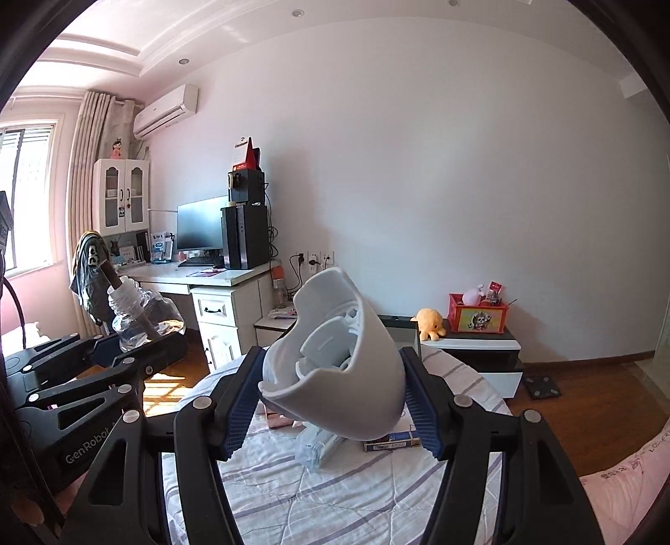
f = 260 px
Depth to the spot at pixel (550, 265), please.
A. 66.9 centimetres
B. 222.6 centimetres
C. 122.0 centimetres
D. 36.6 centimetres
C
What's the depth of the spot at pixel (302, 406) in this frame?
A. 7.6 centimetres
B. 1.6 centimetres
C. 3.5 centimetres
A
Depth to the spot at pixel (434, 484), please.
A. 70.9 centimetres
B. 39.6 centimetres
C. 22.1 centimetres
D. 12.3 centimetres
C
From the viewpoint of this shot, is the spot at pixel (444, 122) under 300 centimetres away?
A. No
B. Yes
B
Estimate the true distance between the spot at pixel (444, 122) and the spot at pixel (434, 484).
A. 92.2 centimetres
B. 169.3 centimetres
B
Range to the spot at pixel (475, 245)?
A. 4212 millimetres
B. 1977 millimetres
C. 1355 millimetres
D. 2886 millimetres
C
